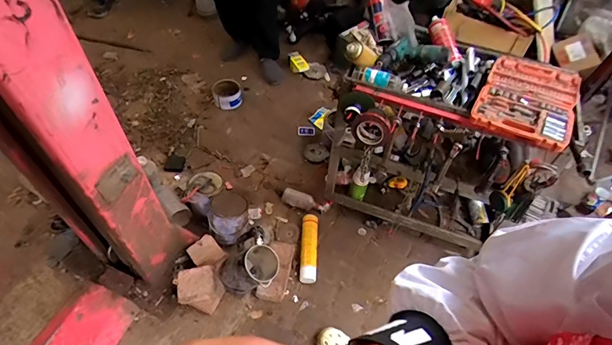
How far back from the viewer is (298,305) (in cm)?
150.5

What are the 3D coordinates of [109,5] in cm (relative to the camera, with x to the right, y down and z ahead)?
(-126.3, -107.8, 249.2)

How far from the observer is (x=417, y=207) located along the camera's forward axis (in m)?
1.658

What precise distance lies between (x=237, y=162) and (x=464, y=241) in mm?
1087

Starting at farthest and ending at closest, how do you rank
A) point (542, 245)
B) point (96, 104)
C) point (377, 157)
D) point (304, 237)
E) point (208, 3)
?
point (208, 3) > point (304, 237) > point (377, 157) > point (96, 104) > point (542, 245)

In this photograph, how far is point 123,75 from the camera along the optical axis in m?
2.252

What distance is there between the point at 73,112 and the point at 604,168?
221.6 centimetres

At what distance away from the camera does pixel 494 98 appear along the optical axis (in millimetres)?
1083

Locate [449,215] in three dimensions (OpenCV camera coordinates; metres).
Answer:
(0.604, 0.182, 1.631)

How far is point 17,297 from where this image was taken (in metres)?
1.457

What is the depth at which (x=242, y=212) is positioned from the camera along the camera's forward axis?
1.524 metres

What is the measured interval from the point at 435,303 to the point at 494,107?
0.901 metres

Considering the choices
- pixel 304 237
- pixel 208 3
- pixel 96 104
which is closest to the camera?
pixel 96 104

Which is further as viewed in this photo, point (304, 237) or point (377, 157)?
point (304, 237)

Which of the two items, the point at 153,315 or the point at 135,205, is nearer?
the point at 135,205

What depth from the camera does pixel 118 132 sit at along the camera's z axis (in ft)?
3.275

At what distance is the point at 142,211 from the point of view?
1.214 m

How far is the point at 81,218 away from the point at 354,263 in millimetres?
1043

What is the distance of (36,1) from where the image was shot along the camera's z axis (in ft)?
2.257

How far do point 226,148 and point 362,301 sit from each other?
96.2 cm

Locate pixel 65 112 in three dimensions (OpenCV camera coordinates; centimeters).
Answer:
(-51.9, -12.9, 83.6)

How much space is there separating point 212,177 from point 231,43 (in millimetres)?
1049

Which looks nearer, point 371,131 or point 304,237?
point 371,131
